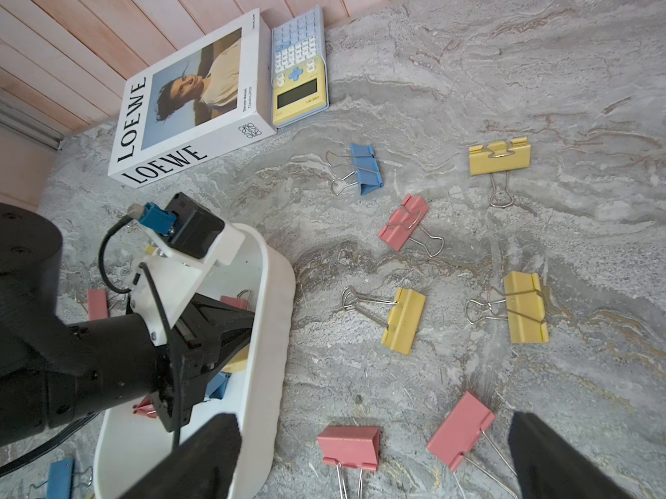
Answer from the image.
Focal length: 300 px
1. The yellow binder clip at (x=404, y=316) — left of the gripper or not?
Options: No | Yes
No
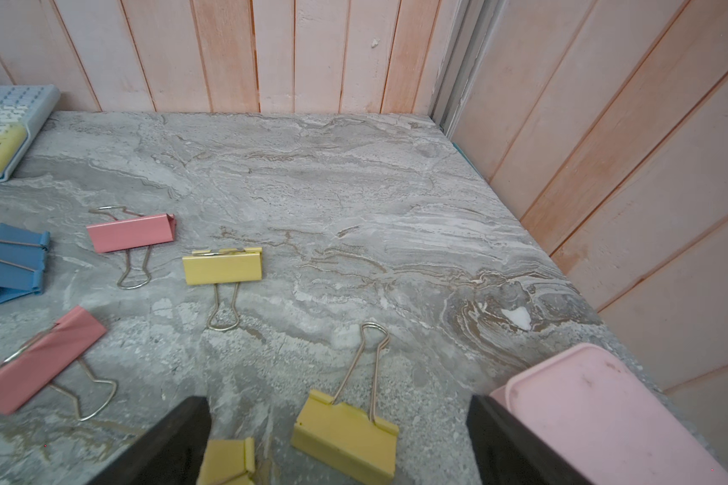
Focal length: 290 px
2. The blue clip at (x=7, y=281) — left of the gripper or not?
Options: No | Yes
Yes
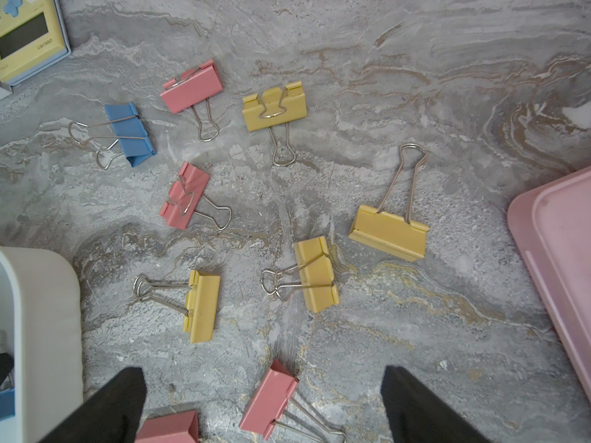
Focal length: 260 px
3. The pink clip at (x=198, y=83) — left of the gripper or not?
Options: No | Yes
Yes
